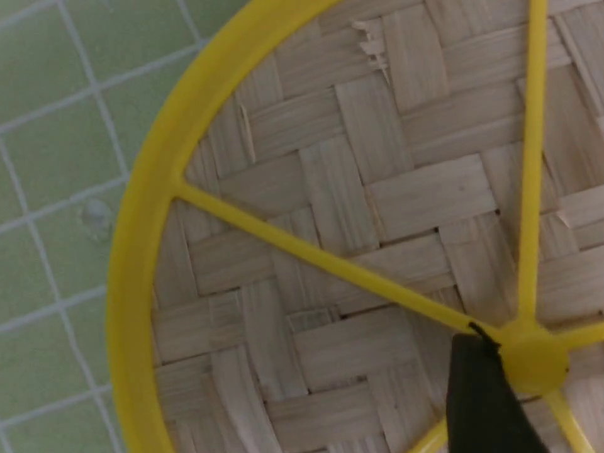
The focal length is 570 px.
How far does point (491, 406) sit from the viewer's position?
8.7 centimetres

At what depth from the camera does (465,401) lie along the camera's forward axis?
0.091 meters

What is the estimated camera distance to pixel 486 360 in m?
0.100

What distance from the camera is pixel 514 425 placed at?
3.26 inches

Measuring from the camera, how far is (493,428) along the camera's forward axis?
0.082 metres
